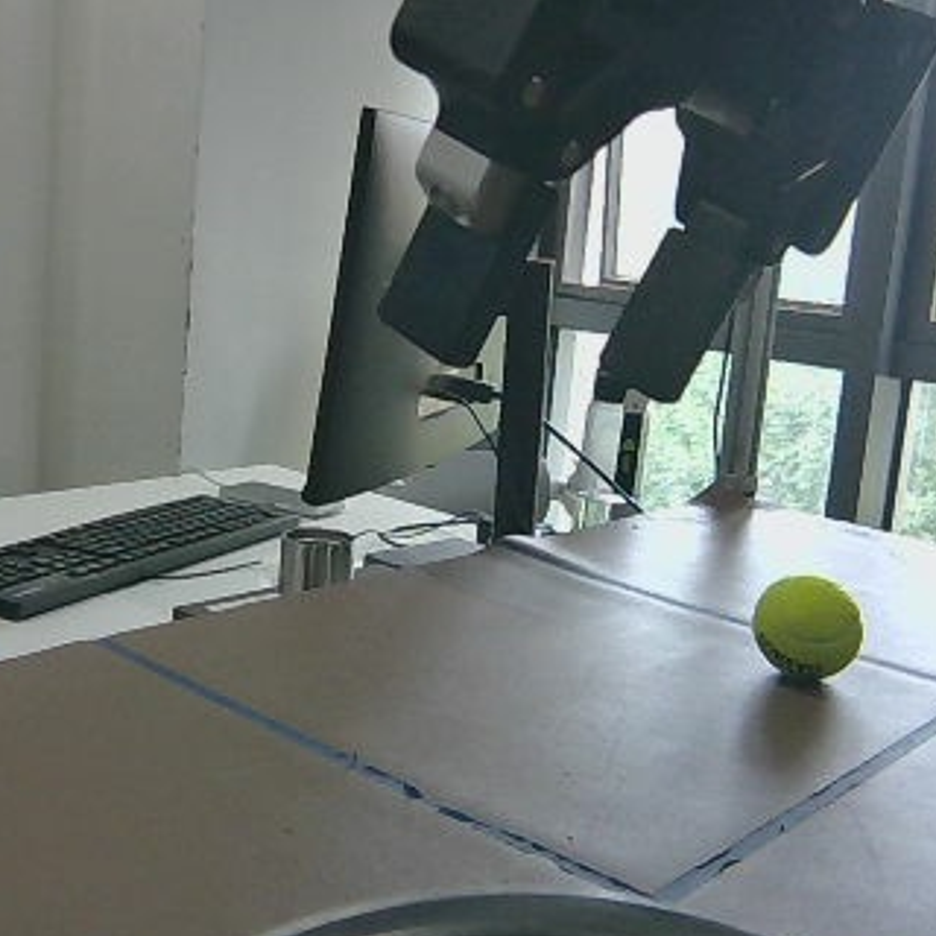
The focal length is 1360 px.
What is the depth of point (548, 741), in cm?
73.8
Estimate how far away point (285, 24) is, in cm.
252.9
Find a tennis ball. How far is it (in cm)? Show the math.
Pixel: (805, 621)
Edges: (753, 628), (861, 628)
Size in the image = 861 - 753 = 108 px
Real size ≈ 6.5 cm
Depth = focal length · real size / size in the image = 1360 · 6.5 / 108 = 81.9 cm
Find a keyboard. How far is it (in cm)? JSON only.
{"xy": [24, 577], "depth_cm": 122.6}
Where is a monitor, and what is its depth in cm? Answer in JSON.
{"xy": [381, 431], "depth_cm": 117.0}
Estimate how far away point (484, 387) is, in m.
1.349
